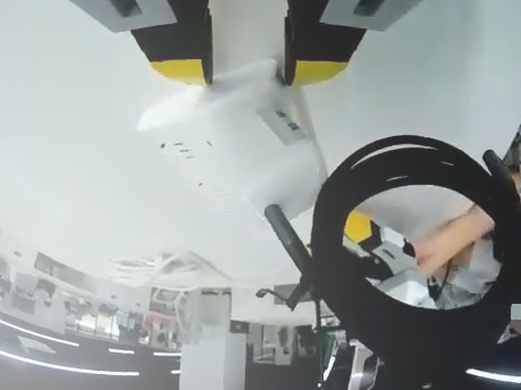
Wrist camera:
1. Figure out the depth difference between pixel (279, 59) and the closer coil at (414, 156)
About 2.1cm
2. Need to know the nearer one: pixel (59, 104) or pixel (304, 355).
Pixel (59, 104)
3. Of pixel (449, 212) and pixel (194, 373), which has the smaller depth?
Pixel (449, 212)
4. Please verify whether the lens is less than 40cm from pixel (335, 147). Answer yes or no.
Yes
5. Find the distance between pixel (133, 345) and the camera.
About 388.0cm
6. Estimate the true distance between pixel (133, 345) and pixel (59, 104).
About 561.0cm
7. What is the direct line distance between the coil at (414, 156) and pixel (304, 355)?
About 575.4cm
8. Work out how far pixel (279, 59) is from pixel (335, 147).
About 8.7cm
